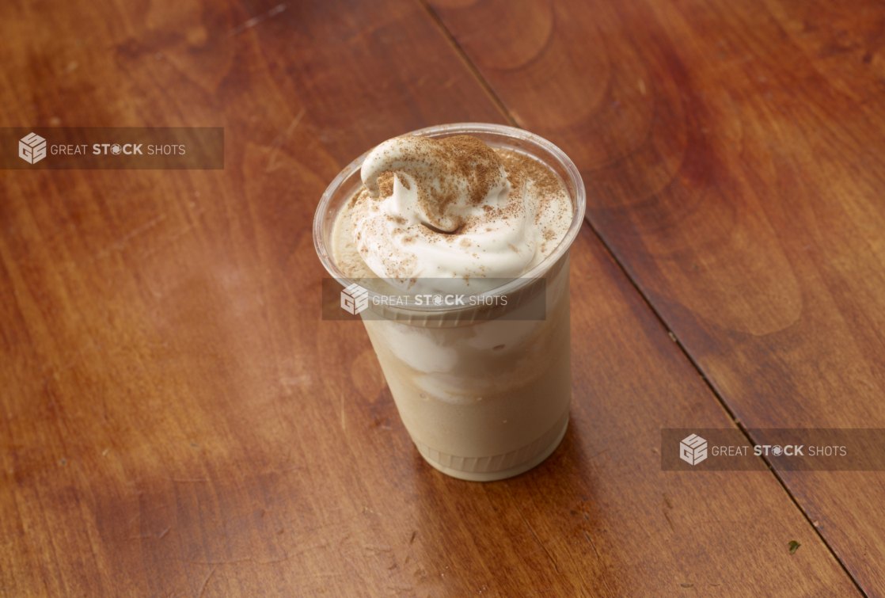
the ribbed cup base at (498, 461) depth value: 452 mm.
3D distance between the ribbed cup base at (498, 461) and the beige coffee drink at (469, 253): 108 mm.
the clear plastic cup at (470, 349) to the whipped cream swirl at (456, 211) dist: 48 mm.
